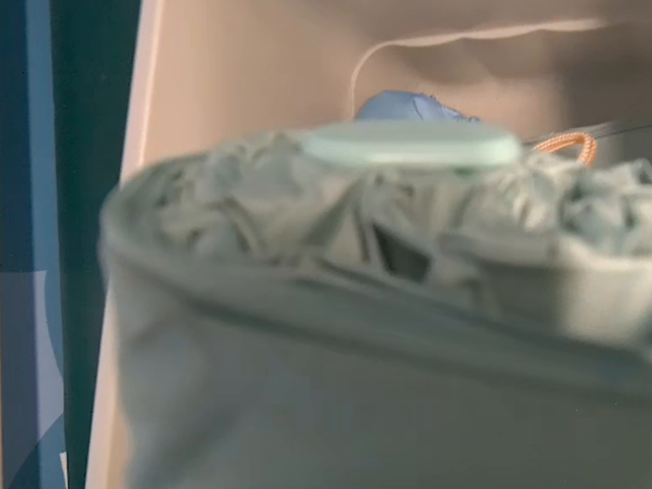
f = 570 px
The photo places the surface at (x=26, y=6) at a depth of 53 cm.
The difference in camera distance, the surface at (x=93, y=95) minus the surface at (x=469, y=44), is 22 cm.
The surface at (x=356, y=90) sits 26 cm from the camera.
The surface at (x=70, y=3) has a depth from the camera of 51 cm.
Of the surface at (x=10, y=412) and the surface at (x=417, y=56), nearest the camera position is the surface at (x=417, y=56).
